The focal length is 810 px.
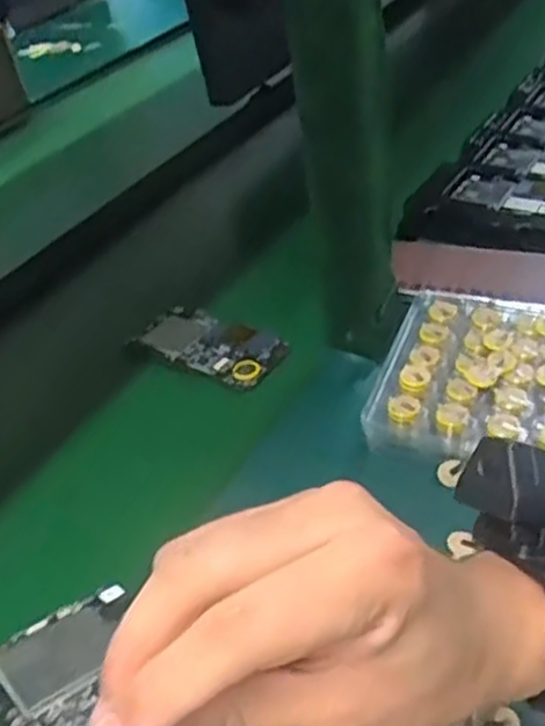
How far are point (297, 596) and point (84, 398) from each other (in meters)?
0.906

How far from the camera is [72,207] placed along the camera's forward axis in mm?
1034

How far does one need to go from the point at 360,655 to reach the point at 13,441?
3.108 ft

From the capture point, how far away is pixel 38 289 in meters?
1.087

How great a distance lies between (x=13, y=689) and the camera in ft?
0.982

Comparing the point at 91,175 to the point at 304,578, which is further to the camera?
the point at 91,175

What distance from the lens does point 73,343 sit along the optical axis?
3.532ft

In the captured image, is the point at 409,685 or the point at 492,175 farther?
the point at 492,175

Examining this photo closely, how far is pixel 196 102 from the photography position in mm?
927

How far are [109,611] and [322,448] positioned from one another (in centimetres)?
27.1

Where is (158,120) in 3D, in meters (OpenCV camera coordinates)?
(-0.127, -0.274, 0.956)

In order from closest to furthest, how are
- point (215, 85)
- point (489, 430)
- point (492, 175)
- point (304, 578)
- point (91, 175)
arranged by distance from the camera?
point (304, 578), point (489, 430), point (492, 175), point (215, 85), point (91, 175)

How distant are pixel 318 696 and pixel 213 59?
2.544 ft

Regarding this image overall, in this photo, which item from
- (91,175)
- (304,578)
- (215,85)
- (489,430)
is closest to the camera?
(304,578)

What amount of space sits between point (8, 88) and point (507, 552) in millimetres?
982

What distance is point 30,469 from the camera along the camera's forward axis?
112.1 centimetres

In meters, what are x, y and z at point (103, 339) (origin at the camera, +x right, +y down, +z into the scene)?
(-0.215, -0.029, 1.074)

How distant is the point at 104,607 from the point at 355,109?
32.6 cm

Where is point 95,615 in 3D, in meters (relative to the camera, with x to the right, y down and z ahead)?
(-0.071, 0.103, 0.332)

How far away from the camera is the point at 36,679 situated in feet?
0.989

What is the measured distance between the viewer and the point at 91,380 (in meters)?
1.091

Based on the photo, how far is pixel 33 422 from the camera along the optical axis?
110.2 cm

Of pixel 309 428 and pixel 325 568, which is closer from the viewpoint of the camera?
pixel 325 568
